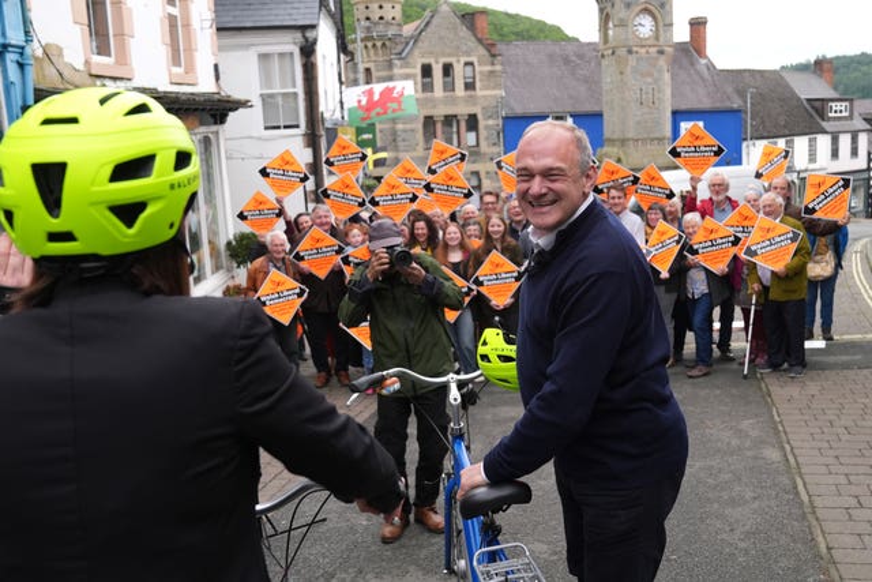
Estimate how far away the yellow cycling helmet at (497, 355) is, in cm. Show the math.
Opposite edges: (495, 327), (499, 386)
Actual size ≈ 28.2 cm
Size in pixels = sqrt((499 - 495)^2 + (386 - 327)^2) = 59 px
Focal length ≈ 880 px
Depth = focal length * actual size / size in pixels = 880 * 28.2 / 59 = 420.6 cm
